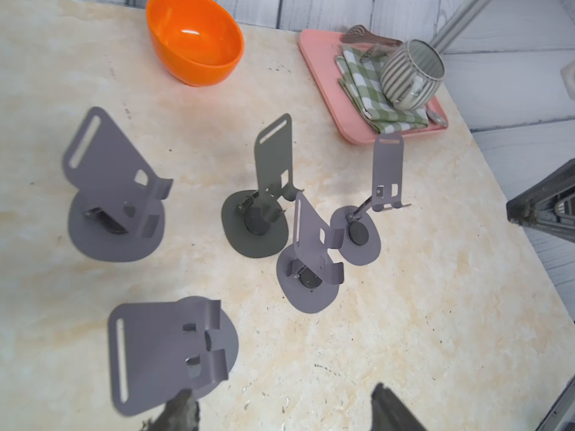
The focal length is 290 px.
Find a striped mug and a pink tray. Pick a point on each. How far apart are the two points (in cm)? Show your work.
Striped mug: at (411, 73), depth ≈ 46.5 cm
Pink tray: at (319, 62), depth ≈ 49.5 cm
Offset in the image plane ≈ 14.7 cm
Depth offset = 49.5 - 46.5 = 3.0 cm
Total distance = sqrt(offset in the image plane^2 + depth offset^2) = sqrt(14.7^2 + 3.0^2) = 15.0 cm
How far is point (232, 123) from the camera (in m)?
0.382
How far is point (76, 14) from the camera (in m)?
0.339
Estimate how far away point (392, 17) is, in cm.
57.7
